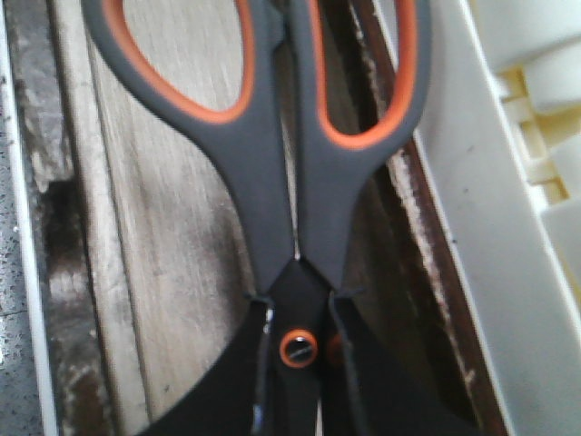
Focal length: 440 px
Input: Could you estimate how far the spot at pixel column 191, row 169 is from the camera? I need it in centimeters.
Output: 20.1 centimeters.
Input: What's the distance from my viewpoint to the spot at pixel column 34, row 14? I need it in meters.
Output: 0.128 meters.
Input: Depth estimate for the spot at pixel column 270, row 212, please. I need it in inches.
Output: 4.3 inches.
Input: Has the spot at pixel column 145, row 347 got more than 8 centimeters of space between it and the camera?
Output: Yes.
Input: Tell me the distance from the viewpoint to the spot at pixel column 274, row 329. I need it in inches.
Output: 4.3 inches.
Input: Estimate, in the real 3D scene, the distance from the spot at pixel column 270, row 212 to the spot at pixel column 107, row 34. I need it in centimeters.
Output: 5.5 centimeters.
